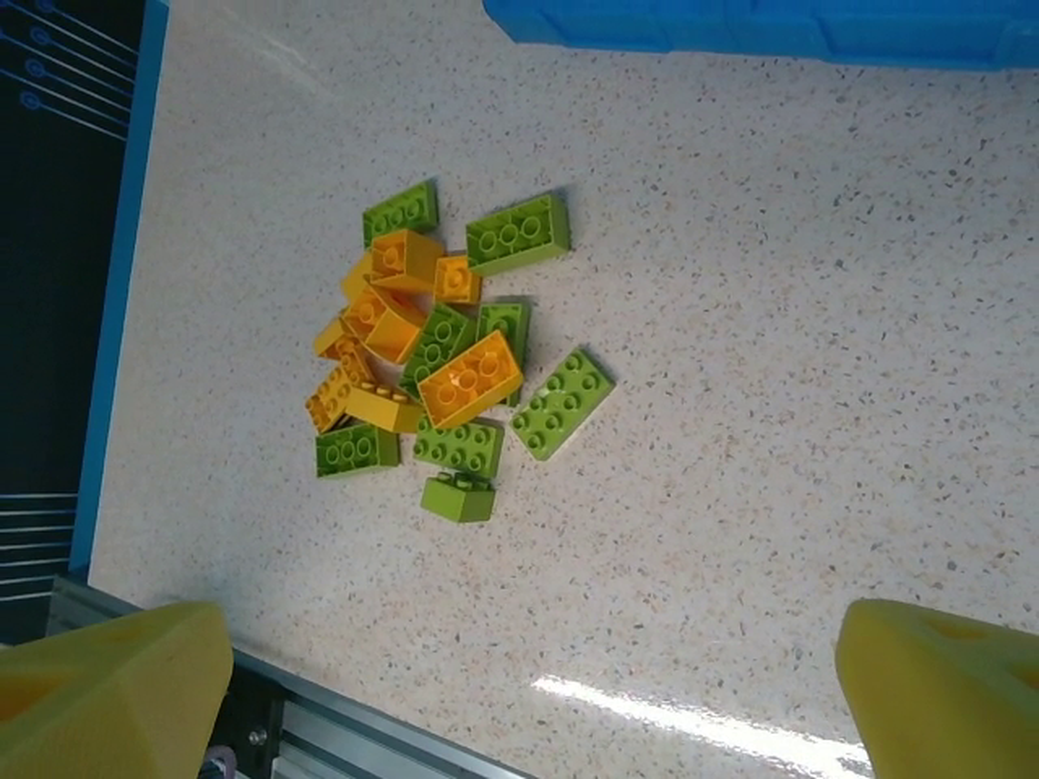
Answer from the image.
1. If a horizontal line sweeps down the photo from its top edge, which would it touch first, the studded green brick at x=362, y=447 or the small green brick at x=413, y=210?
the small green brick
2. Bucketing x into two bins where bin 0 is the right half, which does the studded green brick at x=362, y=447 fall in, column 0 or column 1?
column 1
